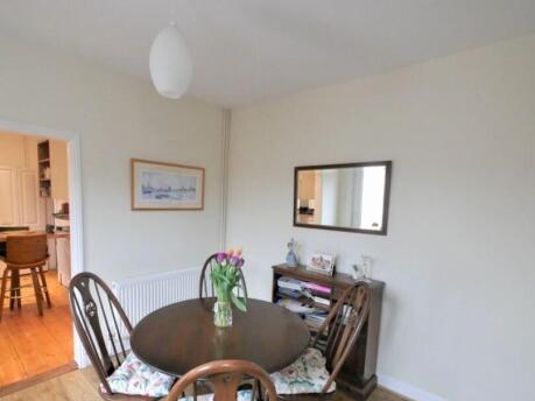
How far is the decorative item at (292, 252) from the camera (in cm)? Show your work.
Opposite edges: (291, 238), (295, 266)
Actual size ≈ 29.0 cm
Size in the image = sqrt((295 - 291)^2 + (266 - 238)^2) = 28 px
Focal length ≈ 270 px
Depth = focal length * actual size / size in the image = 270 * 29.0 / 28 = 279.6 cm
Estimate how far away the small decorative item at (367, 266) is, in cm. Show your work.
Opposite edges: (367, 255), (366, 282)
Actual size ≈ 22.3 cm
Size in the image = sqrt((367 - 366)^2 + (282 - 255)^2) = 27 px
Depth = focal length * actual size / size in the image = 270 * 22.3 / 27 = 223.0 cm
